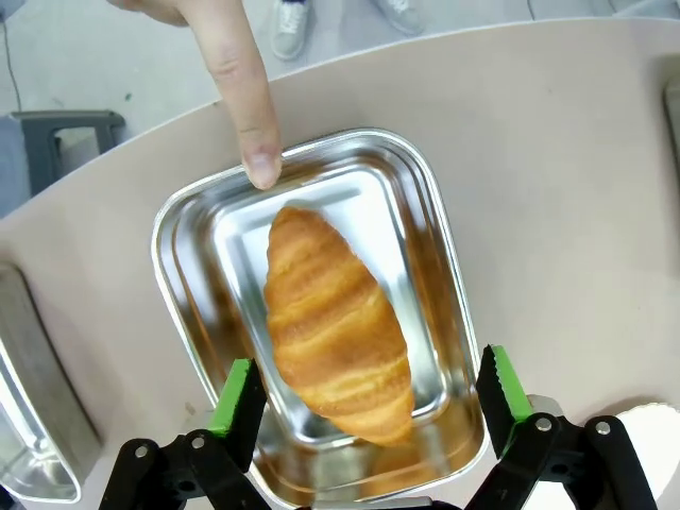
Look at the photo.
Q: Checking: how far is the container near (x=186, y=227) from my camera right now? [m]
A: 0.175m.
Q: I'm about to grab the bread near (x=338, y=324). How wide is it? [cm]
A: 6.3cm.
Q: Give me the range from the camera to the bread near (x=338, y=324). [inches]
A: 7.0in.
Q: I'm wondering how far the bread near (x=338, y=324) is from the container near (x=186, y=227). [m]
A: 0.086m.
